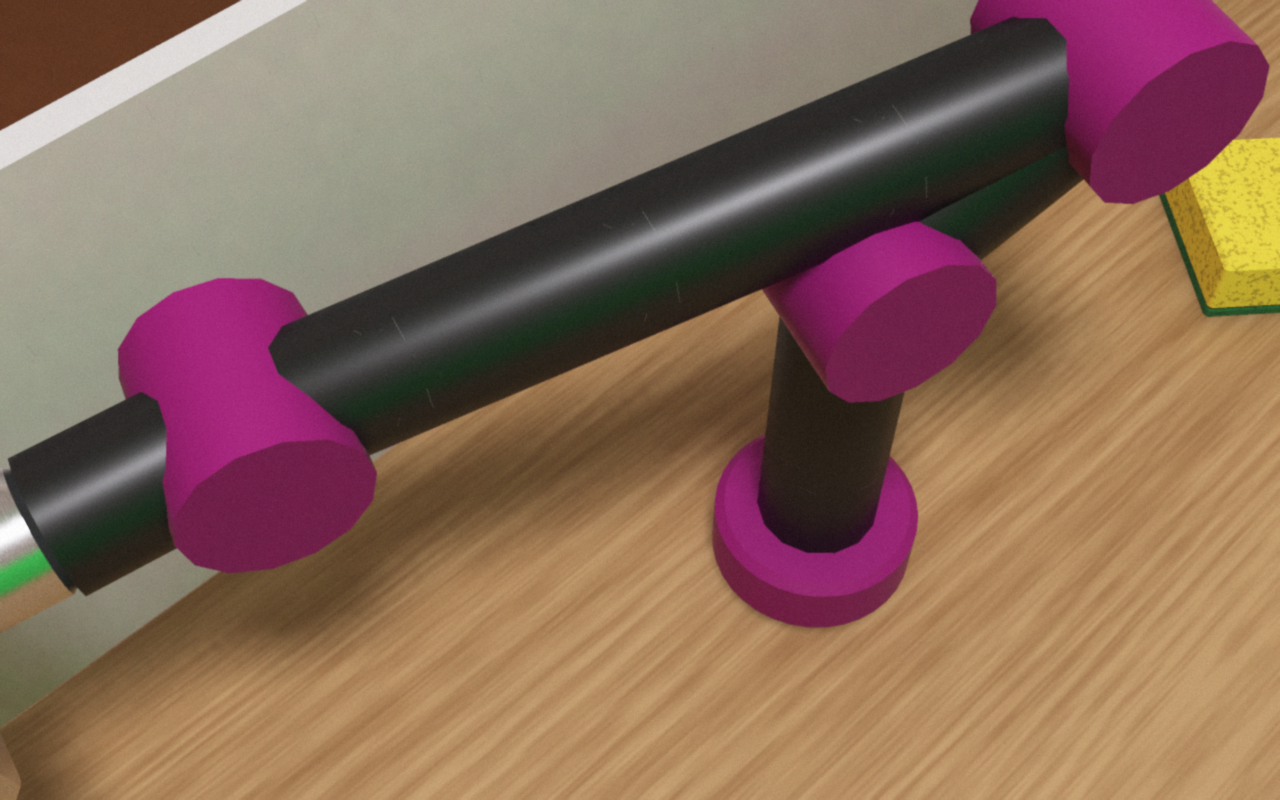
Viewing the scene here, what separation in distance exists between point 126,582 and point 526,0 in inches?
15.31

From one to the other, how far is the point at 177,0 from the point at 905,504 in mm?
1488

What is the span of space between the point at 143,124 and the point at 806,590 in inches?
13.79

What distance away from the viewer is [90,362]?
0.756 metres

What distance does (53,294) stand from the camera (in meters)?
0.713

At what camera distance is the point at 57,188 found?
678 millimetres

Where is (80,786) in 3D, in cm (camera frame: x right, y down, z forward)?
(-22.7, 15.7, 64.3)

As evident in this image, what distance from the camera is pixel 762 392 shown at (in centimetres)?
76.3

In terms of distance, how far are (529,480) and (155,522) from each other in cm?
25.3

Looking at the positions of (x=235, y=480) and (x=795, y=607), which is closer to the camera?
(x=235, y=480)

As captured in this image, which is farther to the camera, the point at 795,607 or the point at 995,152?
the point at 795,607

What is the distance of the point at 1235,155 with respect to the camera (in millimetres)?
807

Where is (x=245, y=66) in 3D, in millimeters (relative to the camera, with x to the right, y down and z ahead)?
(-178, -150, 712)

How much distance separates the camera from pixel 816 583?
660 mm

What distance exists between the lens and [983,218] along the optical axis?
20.72 inches

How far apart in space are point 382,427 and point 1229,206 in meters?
0.476

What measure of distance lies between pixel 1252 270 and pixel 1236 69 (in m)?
0.287

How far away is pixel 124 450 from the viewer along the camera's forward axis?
49.6 cm

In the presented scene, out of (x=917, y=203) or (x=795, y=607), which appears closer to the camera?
(x=917, y=203)

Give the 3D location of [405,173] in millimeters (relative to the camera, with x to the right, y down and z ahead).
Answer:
(-124, -120, 839)

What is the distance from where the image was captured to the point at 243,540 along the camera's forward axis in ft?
1.690
